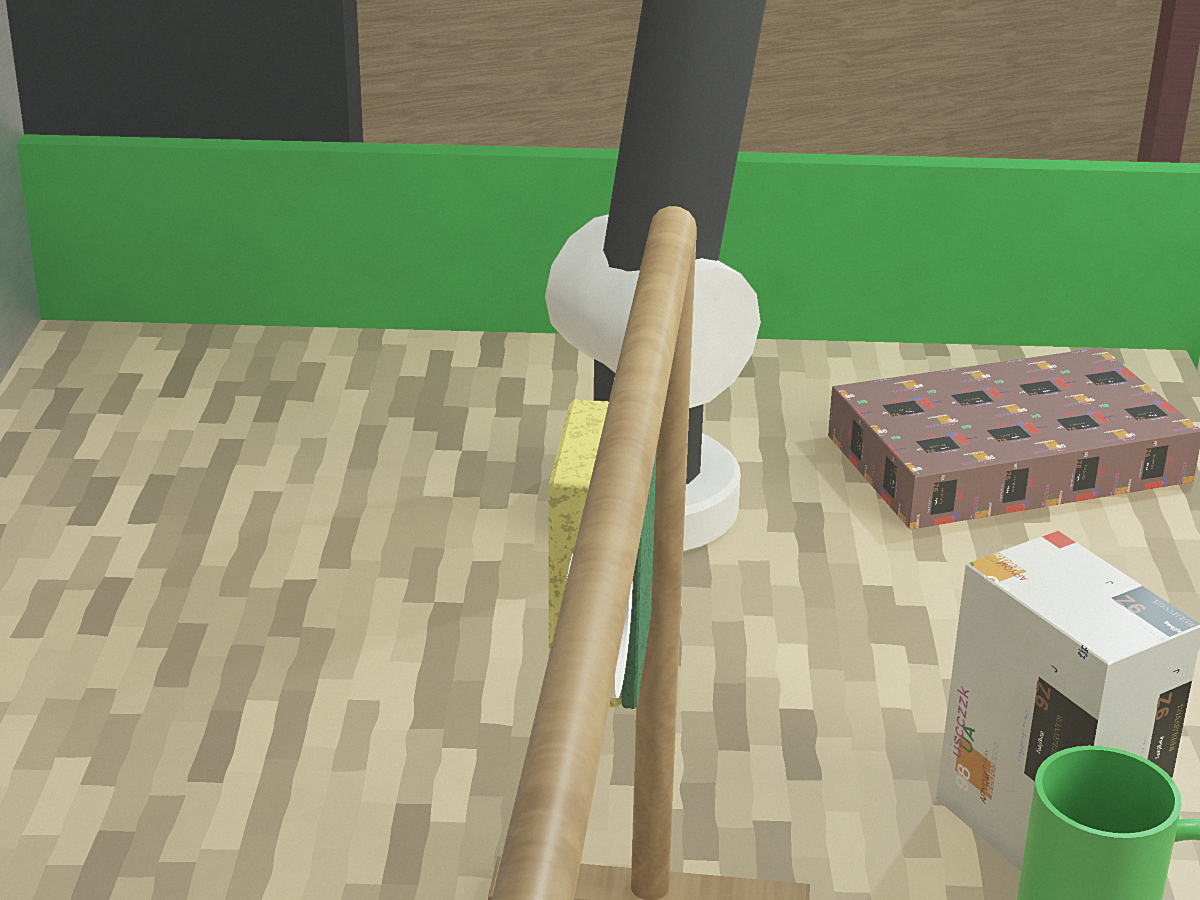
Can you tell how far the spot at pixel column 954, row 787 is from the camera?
The estimated depth of the spot at pixel column 954, row 787 from the camera is 1.06 m.

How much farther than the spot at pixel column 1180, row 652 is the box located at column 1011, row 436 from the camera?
The camera's distance to the box located at column 1011, row 436 is greater than its distance to the spot at pixel column 1180, row 652 by 0.39 m.

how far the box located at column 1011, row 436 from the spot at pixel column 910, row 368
Between the box located at column 1011, row 436 and the spot at pixel column 910, row 368, the distance is 0.19 m.

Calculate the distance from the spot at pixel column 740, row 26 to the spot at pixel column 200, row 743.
Between the spot at pixel column 740, row 26 and the spot at pixel column 200, row 743, the distance is 0.52 m.

